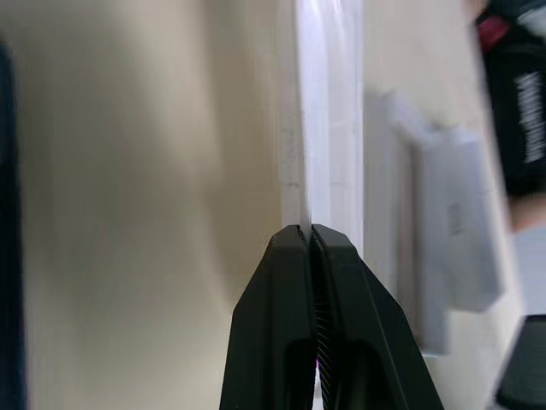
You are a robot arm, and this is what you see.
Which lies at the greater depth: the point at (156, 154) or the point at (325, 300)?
The point at (156, 154) is more distant.

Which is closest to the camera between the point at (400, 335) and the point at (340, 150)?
The point at (400, 335), it seems.

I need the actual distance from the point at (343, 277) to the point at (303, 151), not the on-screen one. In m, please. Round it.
approx 0.04 m

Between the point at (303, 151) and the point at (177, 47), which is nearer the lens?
Looks like the point at (303, 151).

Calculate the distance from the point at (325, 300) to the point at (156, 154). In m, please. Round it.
About 0.08 m.

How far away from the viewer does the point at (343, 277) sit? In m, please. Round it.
It's about 0.07 m away.

